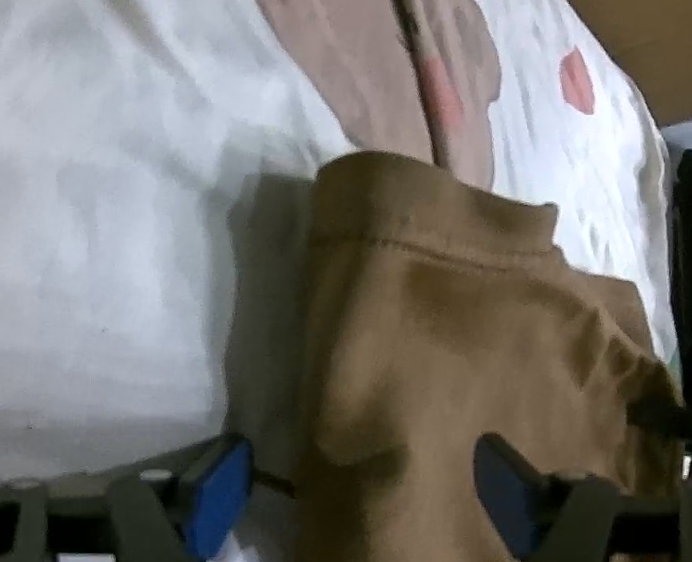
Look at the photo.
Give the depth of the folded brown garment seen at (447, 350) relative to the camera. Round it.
18 cm.
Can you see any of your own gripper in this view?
Yes, both fingers are visible.
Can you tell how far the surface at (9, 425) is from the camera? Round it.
11 cm.
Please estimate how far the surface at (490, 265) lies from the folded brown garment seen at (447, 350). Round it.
3 cm.
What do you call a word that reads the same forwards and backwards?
It is called a palindrome.
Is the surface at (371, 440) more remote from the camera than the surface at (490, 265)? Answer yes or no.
No.
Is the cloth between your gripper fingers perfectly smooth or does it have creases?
It has some creases and folds in it.
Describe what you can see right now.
A brown piece of fabric with a stitched band lies on a white sheet with a pinkish-brown and red pattern, and my two gripper fingers with blue pads are at the bottom of the view.
